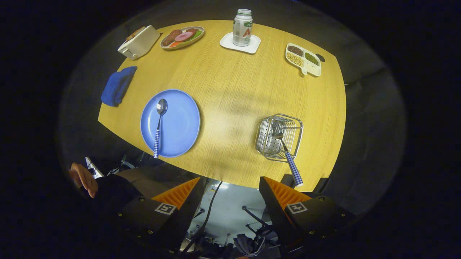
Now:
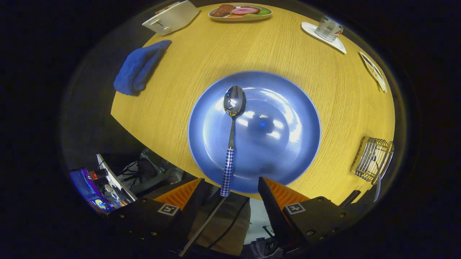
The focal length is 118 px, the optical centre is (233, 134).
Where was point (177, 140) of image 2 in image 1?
[138, 132]
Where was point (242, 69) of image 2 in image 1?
[168, 88]
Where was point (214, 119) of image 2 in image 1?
[152, 117]
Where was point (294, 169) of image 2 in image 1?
[191, 142]
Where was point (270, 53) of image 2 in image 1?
[185, 74]
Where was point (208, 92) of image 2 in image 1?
[149, 104]
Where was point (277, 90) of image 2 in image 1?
[181, 97]
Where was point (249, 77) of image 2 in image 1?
[166, 93]
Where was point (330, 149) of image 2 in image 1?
[223, 130]
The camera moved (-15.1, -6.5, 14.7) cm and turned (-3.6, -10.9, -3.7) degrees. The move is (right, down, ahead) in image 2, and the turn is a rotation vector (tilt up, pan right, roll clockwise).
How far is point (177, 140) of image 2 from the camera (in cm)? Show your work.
Same point in image 1: (138, 132)
Lens distortion: too large to triangulate
Estimated depth ≈ 22.8 cm
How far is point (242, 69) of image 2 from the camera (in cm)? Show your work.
Same point in image 1: (168, 88)
Lens distortion: too large to triangulate
Estimated depth ≈ 18.4 cm
